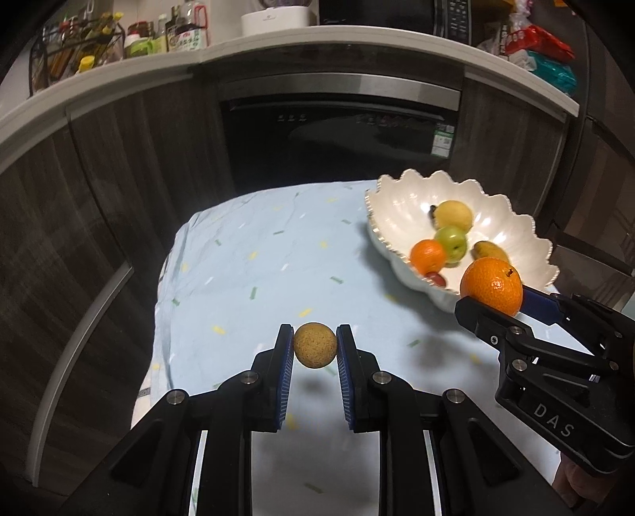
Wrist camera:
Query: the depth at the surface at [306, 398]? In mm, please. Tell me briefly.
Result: The distance between the lens and the surface at [306, 398] is 190 mm.
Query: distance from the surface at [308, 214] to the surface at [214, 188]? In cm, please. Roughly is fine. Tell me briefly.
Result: The 3D distance between the surface at [308, 214] and the surface at [214, 188] comes to 43 cm.
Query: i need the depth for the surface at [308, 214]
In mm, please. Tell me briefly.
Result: The z-distance from the camera to the surface at [308, 214] is 379 mm.
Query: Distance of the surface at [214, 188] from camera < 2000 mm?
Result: Yes
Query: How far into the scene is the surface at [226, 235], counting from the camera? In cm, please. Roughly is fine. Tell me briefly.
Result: Measured from the camera, the surface at [226, 235] is 34 cm away.
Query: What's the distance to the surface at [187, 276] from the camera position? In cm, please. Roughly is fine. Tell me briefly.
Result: Seen from the camera, the surface at [187, 276] lies at a depth of 28 cm.
